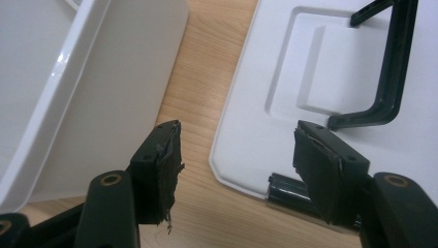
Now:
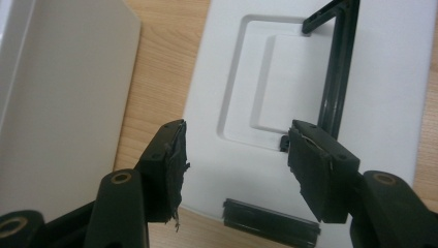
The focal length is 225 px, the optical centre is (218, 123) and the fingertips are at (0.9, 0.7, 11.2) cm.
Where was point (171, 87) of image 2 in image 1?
[214, 70]
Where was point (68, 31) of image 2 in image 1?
out of view
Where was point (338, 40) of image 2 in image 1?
[394, 32]
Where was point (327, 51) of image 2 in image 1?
[381, 42]
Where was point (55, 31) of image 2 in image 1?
out of view
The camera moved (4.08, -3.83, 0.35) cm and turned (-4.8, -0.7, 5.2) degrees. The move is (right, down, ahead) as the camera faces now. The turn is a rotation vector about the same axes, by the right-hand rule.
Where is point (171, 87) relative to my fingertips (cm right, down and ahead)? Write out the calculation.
Same point in image 1: (214, 70)
Lens distortion: small
Corrected for the turn = (214, 70) rotated by (4.8, 0.7, -5.2) degrees = (211, 50)
Disparity in x = 211 - 171 = 40 px
Pixels from centre = 211 - 218 = -7 px
Depth = (focal length × move right - pixels from centre × move ahead) / disparity = (225 × 4.08 - (-7) × 0.35) / 40 = (918 - (-2.45)) / 40 = 920.45 / 40 = 23.0 cm
Right of the camera = (x - centre x) × depth / focal length = (171 - 218) × 23.0 / 225 = -4.8 cm
Down from the camera = (y - centre y) × depth / focal length = (87 - 123) × 23.0 / 225 = -3.7 cm
From the fingertips = (right, down, depth) - fingertips = (-4.8, -3.7, 23.0) - (0.9, 0.7, 11.2) = (-5.7, -4.4, 11.8) cm
Between the fingers? no
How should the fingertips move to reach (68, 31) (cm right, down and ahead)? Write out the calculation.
Same point in image 1: out of view, so can't triangulate
Depth by eye ≈ 15.7 cm
Right of the camera ≈ -10.6 cm
Down from the camera ≈ -6.5 cm
From the fingertips = (right, down, depth) - fingertips = (-10.6, -6.5, 15.7) - (0.9, 0.7, 11.2) = (-11.5, -7.2, 4.5) cm
Between the fingers? no
